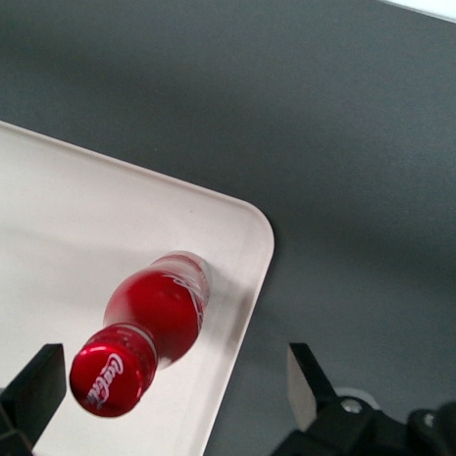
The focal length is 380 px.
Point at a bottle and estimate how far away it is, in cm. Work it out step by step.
Pixel: (155, 311)
Edges: (108, 300), (173, 362)
Span in the image = sqrt((173 - 108)^2 + (362 - 300)^2) = 90 px
Real span ≈ 4.8 cm
Distance = focal length * real span / span in the image = 380 * 4.8 / 90 = 20.3 cm
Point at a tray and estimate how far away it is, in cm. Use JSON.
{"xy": [11, 228], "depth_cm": 32.6}
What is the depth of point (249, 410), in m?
0.313
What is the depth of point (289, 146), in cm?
31.1
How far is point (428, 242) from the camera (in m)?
0.304
